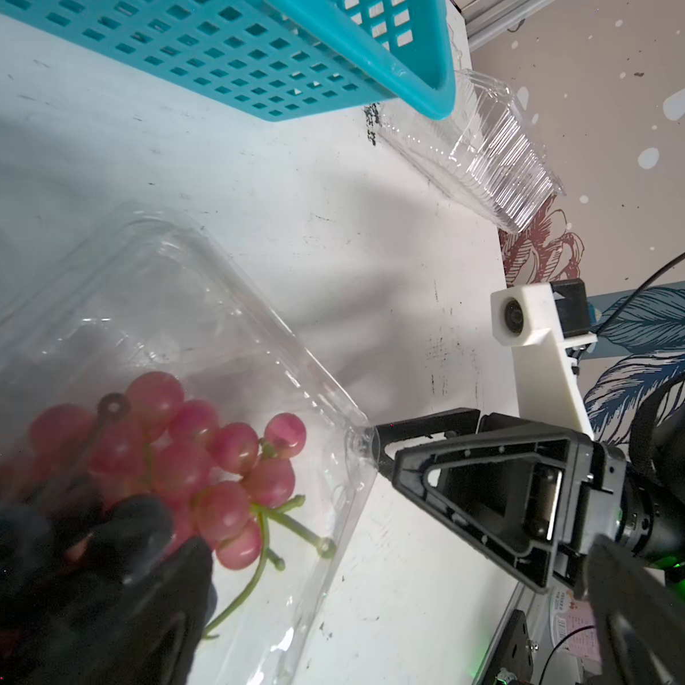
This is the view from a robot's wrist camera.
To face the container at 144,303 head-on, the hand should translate 10.8 cm left and 2.5 cm up.
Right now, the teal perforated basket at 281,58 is 17.5 cm from the gripper tips.
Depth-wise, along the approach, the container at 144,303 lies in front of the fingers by 9.1 cm.
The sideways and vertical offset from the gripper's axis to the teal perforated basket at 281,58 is 4.7 cm left and 11.2 cm up.
